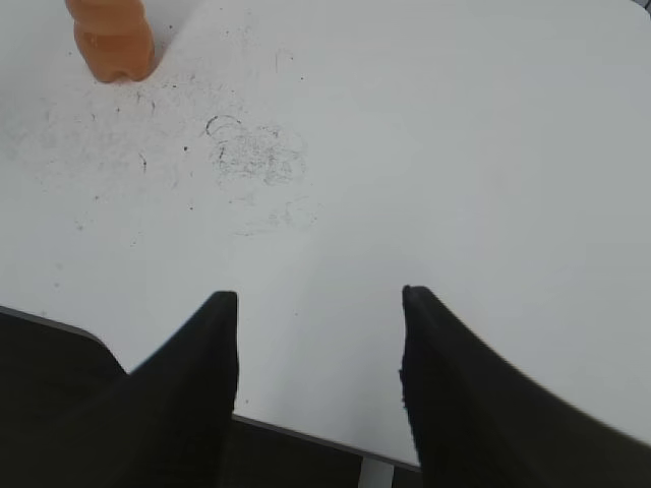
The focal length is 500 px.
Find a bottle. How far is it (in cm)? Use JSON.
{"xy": [114, 38], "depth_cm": 39.0}
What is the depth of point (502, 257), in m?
0.387
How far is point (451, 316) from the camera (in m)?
0.102
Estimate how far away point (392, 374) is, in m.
0.328
